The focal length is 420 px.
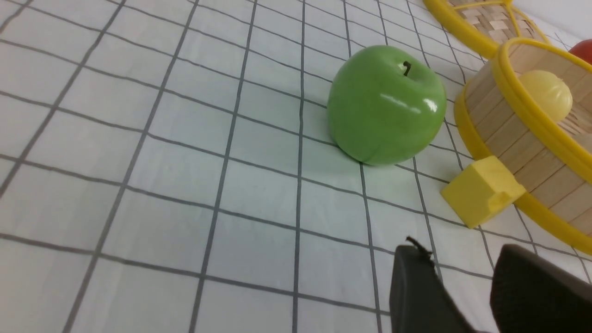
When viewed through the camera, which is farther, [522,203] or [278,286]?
[522,203]

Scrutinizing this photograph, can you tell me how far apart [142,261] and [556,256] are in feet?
0.965

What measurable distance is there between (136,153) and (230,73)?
10.5cm

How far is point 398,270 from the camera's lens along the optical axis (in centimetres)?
10.4

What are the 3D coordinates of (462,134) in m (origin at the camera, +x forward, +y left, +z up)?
(0.371, -0.146, 0.033)

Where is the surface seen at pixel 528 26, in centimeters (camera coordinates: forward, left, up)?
(58.0, -31.9, 20.1)

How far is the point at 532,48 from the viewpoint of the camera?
0.423 metres

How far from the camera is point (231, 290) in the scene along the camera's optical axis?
193 millimetres

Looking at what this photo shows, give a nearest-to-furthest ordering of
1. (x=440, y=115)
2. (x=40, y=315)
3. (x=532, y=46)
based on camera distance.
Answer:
(x=40, y=315), (x=440, y=115), (x=532, y=46)

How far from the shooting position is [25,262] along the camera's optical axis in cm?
16.7

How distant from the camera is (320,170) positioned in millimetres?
271

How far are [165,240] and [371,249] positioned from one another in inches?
4.58

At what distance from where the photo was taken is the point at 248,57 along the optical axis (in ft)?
1.056

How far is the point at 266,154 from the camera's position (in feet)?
0.854

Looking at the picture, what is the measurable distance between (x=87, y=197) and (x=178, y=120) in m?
0.074

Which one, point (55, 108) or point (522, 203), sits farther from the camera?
point (522, 203)

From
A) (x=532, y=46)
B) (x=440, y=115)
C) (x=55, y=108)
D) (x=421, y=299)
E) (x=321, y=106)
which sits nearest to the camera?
(x=421, y=299)

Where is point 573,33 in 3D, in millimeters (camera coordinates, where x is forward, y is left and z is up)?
(736, -485, 244)

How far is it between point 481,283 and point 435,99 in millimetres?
119

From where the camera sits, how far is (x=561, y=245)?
12.89 inches

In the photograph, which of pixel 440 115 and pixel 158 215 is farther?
pixel 440 115

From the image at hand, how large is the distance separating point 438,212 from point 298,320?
142 millimetres

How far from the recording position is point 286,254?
218mm
